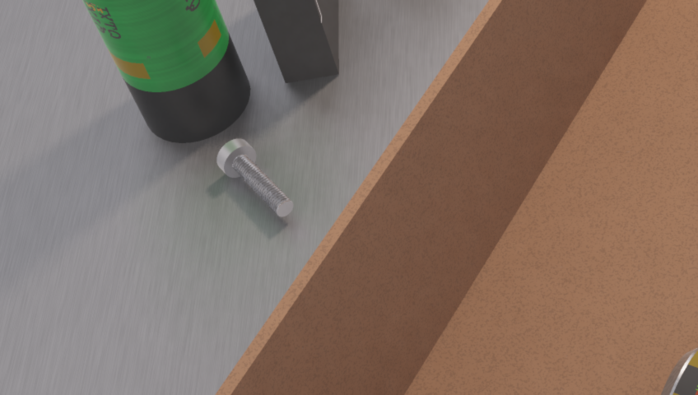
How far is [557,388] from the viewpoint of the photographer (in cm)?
55.7

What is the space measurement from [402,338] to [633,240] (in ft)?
0.391

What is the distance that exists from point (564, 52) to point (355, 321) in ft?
0.591

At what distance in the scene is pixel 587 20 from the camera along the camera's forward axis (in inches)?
24.62

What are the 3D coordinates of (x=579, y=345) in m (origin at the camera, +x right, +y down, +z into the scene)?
(0.099, 0.063, 0.568)

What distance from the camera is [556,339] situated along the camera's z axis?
57.2 cm

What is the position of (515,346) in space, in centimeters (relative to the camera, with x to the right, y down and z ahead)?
(7.2, 6.4, 57.5)

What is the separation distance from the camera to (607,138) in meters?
0.635

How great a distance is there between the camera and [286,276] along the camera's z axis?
0.631 m

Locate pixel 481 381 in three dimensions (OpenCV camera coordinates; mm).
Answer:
(57, 79, 568)

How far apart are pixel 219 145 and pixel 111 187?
0.198ft

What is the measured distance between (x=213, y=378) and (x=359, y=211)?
15.2 cm

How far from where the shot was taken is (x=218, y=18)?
0.671m

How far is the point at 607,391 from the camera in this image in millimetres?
551

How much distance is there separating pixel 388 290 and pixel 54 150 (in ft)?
0.878

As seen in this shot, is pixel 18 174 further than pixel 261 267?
Yes

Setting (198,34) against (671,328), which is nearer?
(671,328)

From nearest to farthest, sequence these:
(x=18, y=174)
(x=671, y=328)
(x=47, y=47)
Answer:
(x=671, y=328)
(x=18, y=174)
(x=47, y=47)

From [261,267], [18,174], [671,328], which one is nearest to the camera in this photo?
[671,328]

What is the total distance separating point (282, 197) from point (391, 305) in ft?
0.415

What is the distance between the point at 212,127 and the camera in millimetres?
696

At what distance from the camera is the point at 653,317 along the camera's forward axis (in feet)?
1.863

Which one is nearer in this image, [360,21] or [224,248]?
[224,248]
